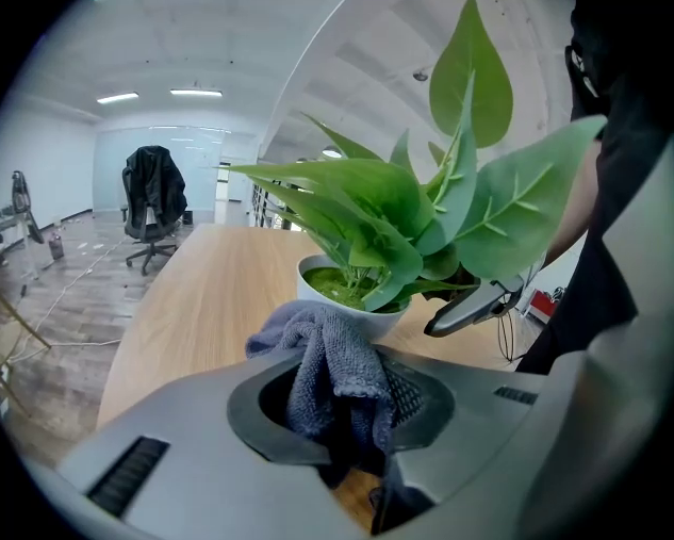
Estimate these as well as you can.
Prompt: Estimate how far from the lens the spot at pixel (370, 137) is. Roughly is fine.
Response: ~4.2 m

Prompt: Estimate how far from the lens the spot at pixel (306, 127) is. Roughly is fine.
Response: ~4.1 m

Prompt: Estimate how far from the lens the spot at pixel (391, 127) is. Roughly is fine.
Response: ~3.5 m

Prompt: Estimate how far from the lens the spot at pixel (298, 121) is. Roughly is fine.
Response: ~3.9 m

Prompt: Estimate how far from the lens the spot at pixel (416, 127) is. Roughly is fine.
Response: ~3.2 m

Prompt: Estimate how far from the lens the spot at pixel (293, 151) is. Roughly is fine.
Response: ~5.3 m

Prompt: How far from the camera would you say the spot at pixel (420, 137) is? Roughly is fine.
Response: ~3.7 m

